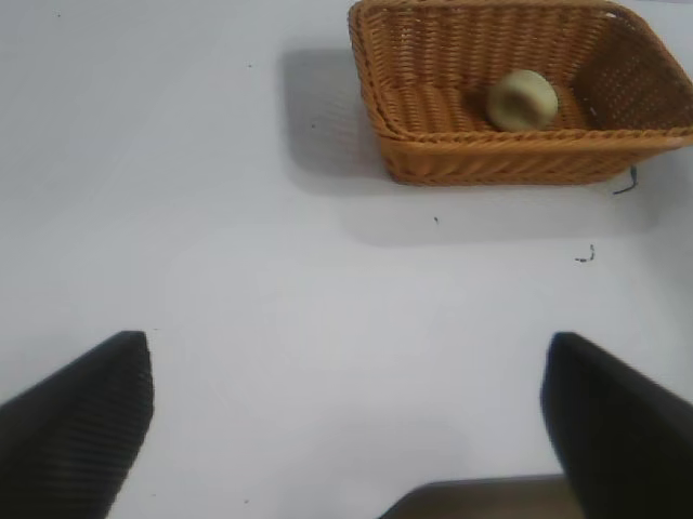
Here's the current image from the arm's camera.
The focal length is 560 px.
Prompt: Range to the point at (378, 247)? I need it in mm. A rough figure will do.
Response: Approximately 405 mm.

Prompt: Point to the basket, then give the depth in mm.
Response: (487, 162), 401 mm

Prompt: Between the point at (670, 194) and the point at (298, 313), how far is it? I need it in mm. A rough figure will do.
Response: Approximately 333 mm.

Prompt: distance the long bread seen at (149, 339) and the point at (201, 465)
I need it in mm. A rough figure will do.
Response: I can't tell, because I don't see any long bread.

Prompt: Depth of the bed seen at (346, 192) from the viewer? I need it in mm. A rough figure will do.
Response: There isn't a bed in this view.

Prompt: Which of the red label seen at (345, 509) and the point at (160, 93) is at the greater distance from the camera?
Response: I don't see any red label in this image.

